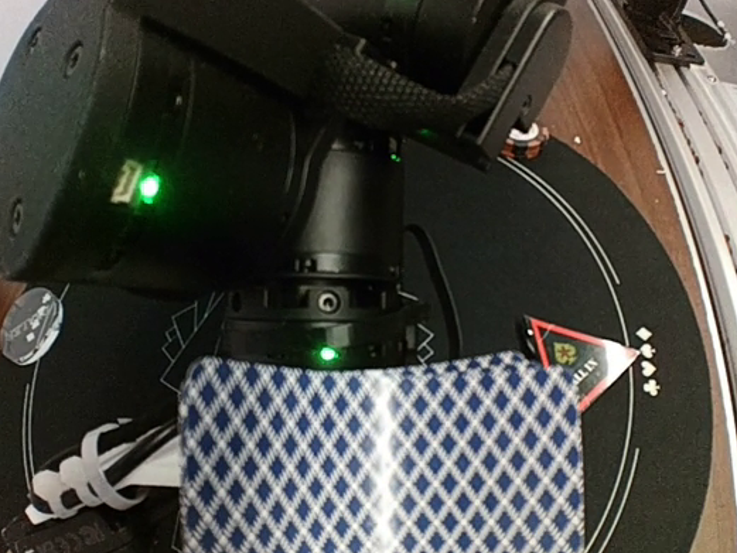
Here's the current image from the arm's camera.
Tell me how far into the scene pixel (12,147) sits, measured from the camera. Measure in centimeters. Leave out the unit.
7.0

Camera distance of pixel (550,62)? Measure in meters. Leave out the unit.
0.119

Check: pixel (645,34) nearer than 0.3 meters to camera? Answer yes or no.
No.

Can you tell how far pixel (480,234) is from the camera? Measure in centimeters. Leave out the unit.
28.8

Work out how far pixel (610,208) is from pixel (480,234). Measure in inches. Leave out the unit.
3.7

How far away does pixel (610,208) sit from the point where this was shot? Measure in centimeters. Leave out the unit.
28.7

